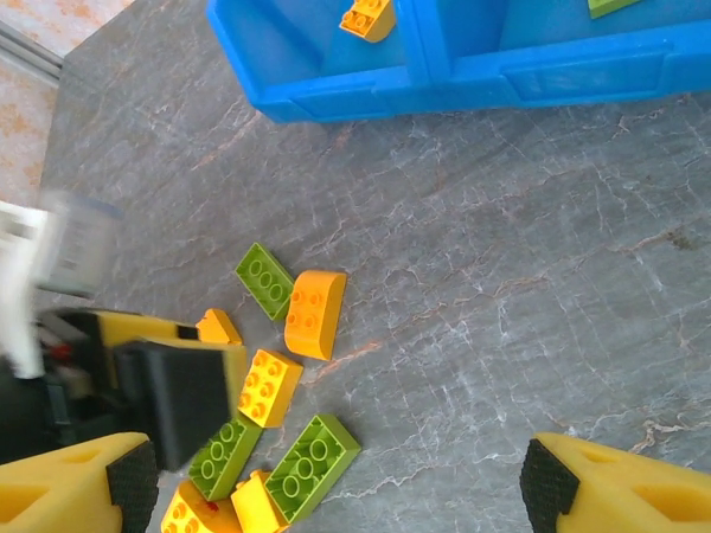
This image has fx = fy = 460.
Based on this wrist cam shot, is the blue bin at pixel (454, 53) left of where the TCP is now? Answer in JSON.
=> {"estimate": false}
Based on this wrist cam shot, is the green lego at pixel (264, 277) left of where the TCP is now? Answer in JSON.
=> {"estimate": true}
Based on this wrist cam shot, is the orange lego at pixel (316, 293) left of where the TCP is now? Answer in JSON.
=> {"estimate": true}
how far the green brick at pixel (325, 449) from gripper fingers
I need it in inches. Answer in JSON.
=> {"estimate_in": 8.7}
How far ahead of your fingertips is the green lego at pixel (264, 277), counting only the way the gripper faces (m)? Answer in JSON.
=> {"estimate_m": 0.264}
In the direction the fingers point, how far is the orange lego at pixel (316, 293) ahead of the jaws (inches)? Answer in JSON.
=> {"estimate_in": 8.5}
